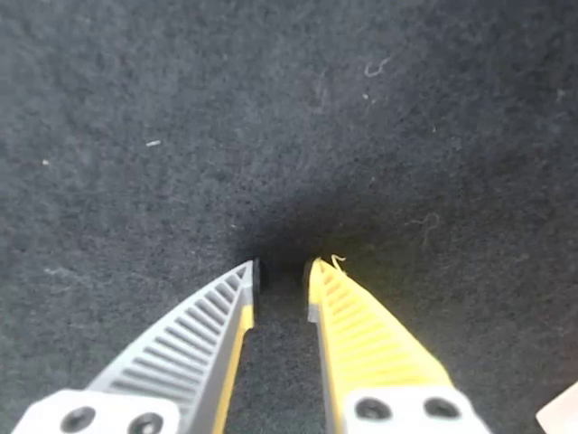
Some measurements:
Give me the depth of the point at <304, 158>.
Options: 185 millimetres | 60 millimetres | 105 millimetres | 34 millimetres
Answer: 105 millimetres
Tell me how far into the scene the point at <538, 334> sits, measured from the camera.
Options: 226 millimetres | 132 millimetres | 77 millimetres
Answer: 132 millimetres
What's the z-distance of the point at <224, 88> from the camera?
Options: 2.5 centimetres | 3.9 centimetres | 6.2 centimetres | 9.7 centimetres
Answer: 9.7 centimetres
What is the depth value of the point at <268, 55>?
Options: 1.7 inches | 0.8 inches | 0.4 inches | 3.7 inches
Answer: 3.7 inches
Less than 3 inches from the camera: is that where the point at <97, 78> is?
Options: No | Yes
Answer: No
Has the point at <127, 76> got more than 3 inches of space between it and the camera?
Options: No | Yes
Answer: Yes
